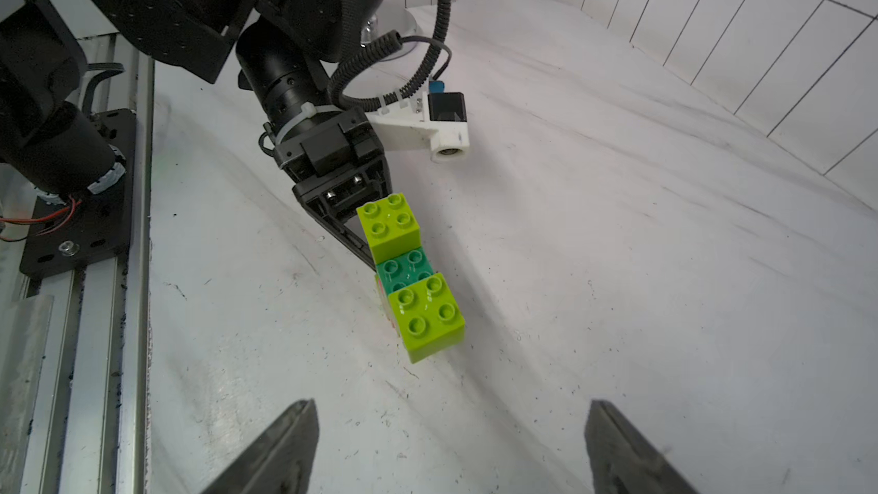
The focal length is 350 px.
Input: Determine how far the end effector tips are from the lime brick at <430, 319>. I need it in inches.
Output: It measures 3.2 inches.
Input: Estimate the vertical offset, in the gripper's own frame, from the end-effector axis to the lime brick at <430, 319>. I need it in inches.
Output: You'd move 1.2 inches down.
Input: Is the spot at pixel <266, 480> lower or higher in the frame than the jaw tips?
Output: The spot at pixel <266, 480> is lower in the frame.
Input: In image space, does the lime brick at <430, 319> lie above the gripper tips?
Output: Yes.
